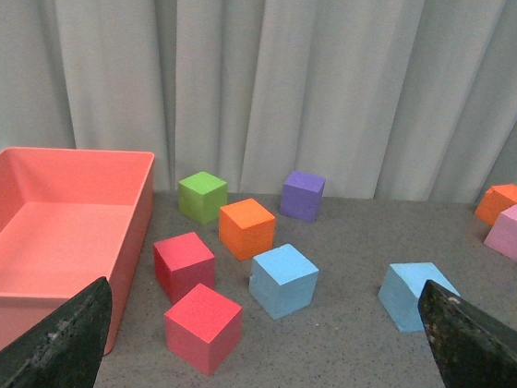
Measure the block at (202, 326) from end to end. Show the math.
Physical span ≈ 7.9 cm
Opposite edges: (181, 357), (223, 296)
Span in pixels = √((223 − 181)² + (357 − 296)²) = 74 px
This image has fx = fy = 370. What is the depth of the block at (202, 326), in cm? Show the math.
Depth = focal length × physical span ÷ span in pixels = 370 × 7.9 ÷ 74 = 39.5 cm
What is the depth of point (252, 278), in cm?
47.8
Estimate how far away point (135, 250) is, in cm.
49.5
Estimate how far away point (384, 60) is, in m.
0.580
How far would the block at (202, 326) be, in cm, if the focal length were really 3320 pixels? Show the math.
Depth = focal length × physical span ÷ span in pixels = 3320 × 7.9 ÷ 74 = 354.4 cm
